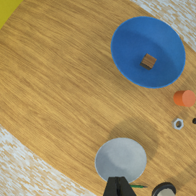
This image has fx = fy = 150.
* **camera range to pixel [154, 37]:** 37.8 cm
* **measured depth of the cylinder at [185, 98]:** 34.1 cm
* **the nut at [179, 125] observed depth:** 38.7 cm
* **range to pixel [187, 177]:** 39.0 cm
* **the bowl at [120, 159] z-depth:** 39.9 cm
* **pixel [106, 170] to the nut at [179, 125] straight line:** 26.4 cm
